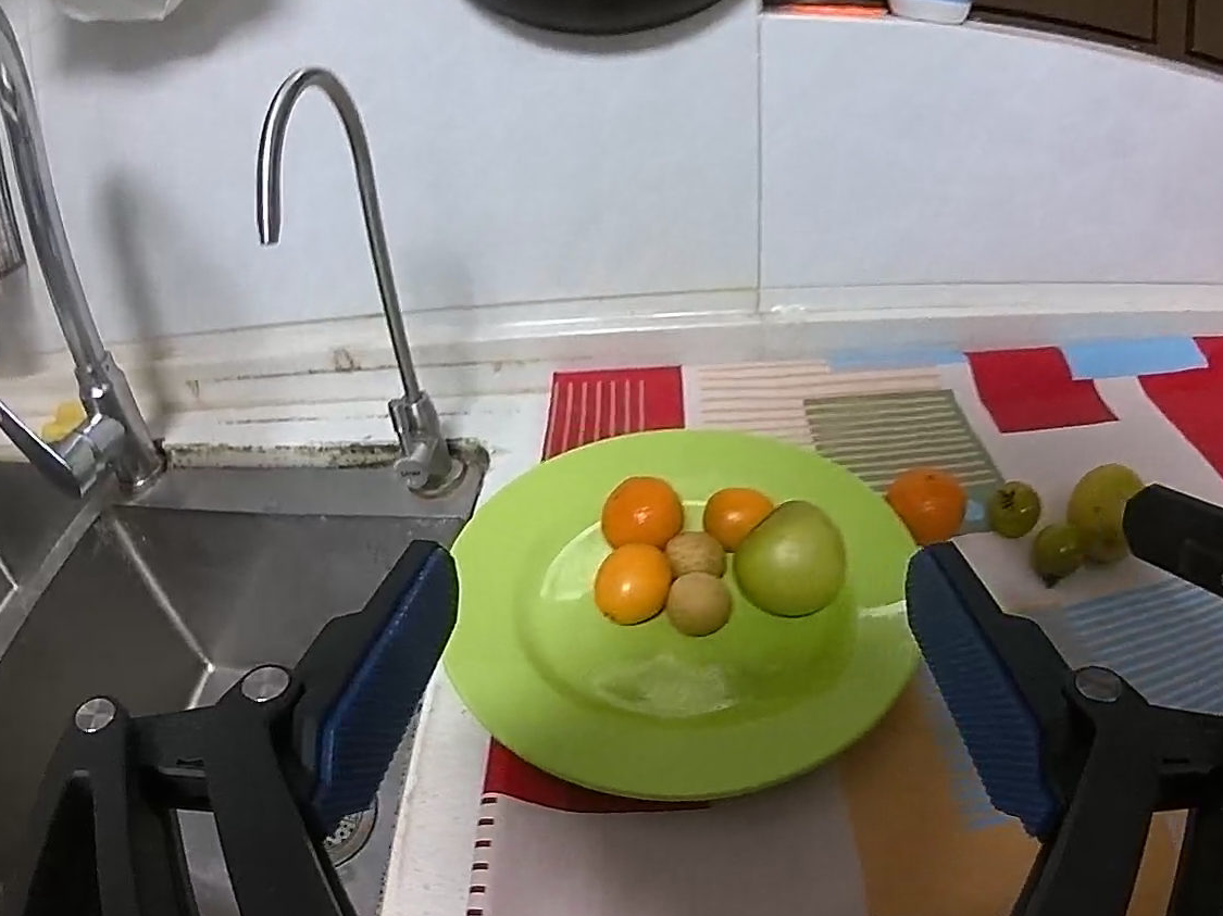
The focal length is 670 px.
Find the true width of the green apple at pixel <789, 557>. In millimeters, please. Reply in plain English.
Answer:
Close to 49 mm.
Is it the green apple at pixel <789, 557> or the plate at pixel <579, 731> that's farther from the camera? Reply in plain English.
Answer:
The green apple sits farther back.
